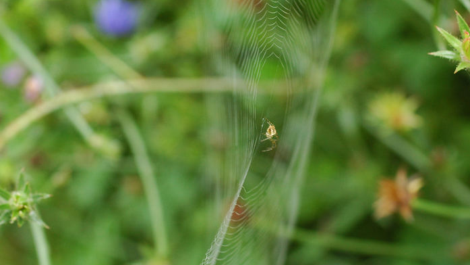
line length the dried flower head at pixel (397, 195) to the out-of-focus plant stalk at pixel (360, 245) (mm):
72
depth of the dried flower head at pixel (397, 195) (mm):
278
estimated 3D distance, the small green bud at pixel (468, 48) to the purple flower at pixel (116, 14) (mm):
254
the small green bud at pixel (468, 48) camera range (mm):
210
